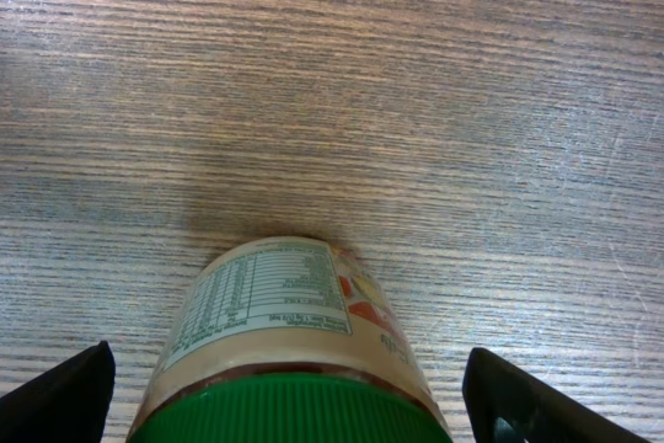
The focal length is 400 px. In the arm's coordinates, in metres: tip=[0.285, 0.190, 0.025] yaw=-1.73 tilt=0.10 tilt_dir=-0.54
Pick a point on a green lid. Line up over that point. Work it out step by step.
Green lid: pixel (290, 407)
Spot straight below the gripper: (284, 290)
Offset right in the picture: about -0.001 m
Offset up in the picture: about 0.019 m (measured parallel to the ground, though from here the point appears below the landing spot)
Picture right, in the arm's axes = (cos(yaw), sin(yaw)) = (cos(-1.73), sin(-1.73)) = (-0.159, -0.987)
Picture up, in the arm's axes = (-sin(yaw), cos(yaw)) = (0.987, -0.159)
Move = offset right * picture right + offset up * picture up = -0.001 * (-0.159, -0.987) + 0.019 * (0.987, -0.159) = (0.019, -0.002) m
New position = tip + move = (0.285, 0.190) + (0.019, -0.002) = (0.304, 0.188) m
Length of the move = sqrt(0.019^2 + (-0.002)^2) = 0.019 m
Lined up to begin with (within 0.02 m)? 0.019 < 0.02, so yes
